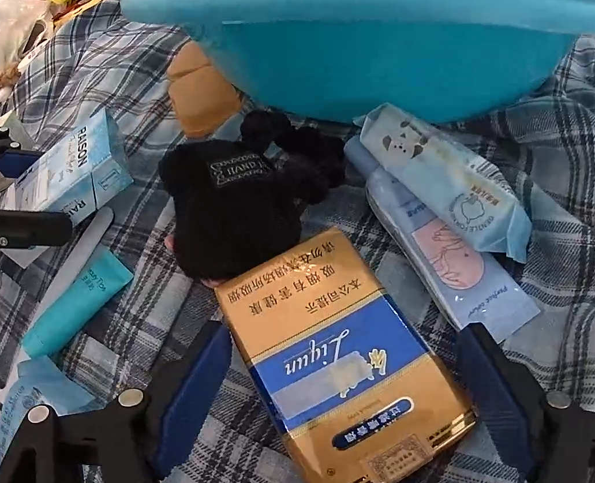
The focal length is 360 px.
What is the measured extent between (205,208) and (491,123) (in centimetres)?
14.2

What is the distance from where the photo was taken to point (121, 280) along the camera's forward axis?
15.9cm

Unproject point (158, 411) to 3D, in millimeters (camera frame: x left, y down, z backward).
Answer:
(31, 37, -68)

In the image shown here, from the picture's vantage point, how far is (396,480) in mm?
84

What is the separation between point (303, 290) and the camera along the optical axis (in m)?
0.120

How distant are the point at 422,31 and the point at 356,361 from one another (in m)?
0.113

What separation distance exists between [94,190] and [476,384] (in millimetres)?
182

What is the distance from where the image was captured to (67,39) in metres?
0.364

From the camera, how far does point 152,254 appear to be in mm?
163

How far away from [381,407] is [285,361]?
0.033 m

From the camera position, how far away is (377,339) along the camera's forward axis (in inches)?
4.21

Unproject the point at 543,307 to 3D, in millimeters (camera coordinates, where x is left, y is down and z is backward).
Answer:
(-97, 28, -115)

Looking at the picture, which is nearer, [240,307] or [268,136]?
[240,307]

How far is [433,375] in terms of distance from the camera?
3.84 inches

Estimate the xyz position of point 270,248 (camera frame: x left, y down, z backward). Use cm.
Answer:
(1.0, 0.3, -13.1)

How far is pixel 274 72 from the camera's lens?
0.148 metres

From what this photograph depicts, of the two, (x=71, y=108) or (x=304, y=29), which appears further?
(x=71, y=108)

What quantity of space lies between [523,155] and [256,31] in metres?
0.135

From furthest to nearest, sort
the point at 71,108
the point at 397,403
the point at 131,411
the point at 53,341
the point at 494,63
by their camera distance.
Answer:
the point at 71,108 → the point at 53,341 → the point at 494,63 → the point at 397,403 → the point at 131,411

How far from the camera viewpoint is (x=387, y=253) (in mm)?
146

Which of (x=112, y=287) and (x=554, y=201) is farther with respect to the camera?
(x=112, y=287)

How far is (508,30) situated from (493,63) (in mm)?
21

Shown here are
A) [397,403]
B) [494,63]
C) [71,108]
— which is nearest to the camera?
[397,403]
